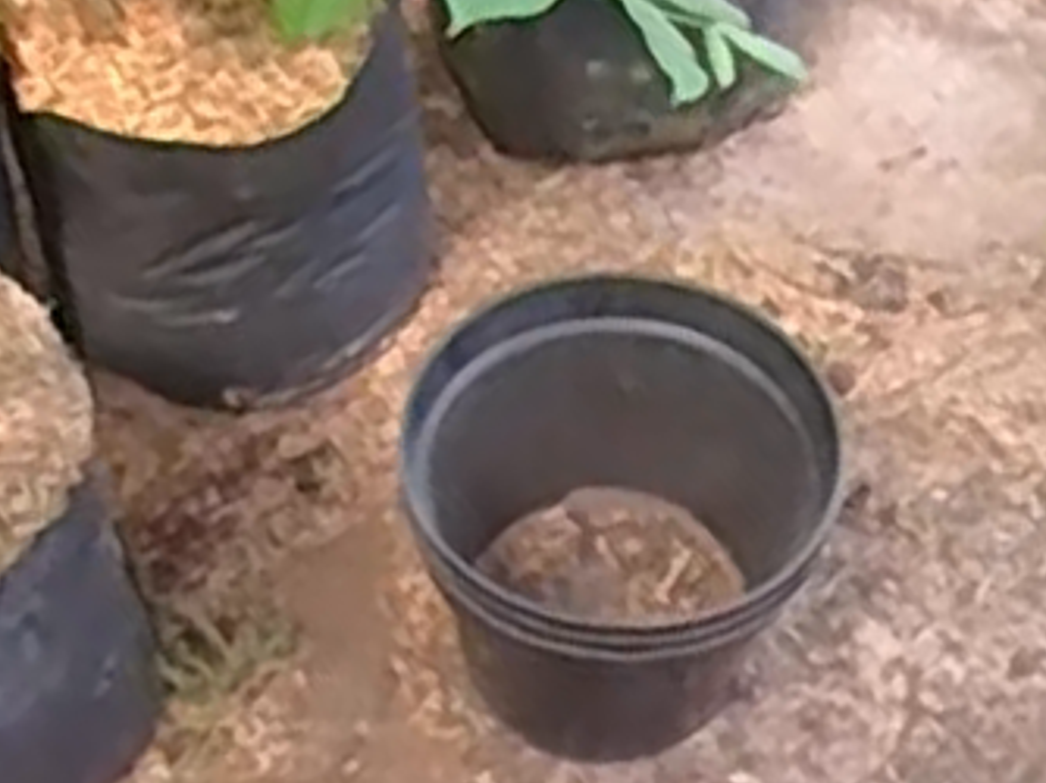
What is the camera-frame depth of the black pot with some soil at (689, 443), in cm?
79.9
